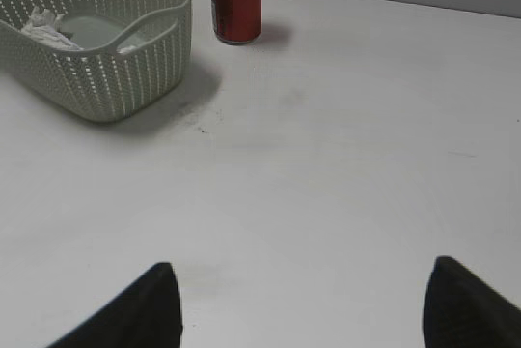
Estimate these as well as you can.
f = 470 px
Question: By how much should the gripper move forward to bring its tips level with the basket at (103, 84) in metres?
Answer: About 0.290 m.

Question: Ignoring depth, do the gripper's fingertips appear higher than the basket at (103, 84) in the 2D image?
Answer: No.

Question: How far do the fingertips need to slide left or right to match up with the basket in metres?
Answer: My estimate is 0.156 m left.

